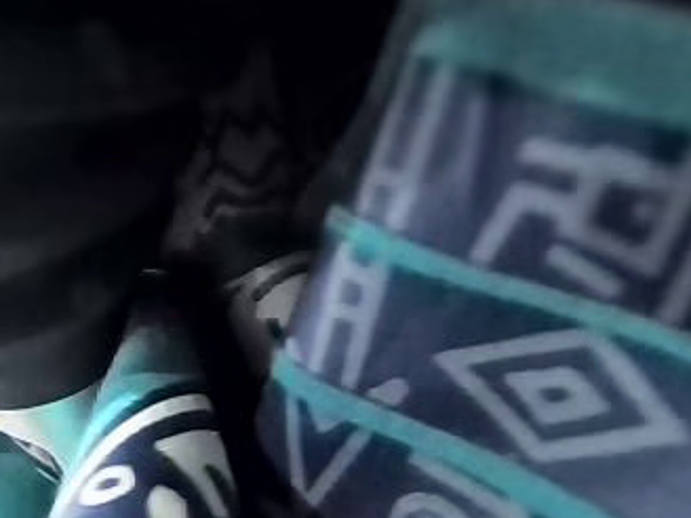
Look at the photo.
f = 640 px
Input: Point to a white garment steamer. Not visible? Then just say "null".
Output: null
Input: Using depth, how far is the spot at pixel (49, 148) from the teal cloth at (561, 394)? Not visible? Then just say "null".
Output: ~6.7 cm.
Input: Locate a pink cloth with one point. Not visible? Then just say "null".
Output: null
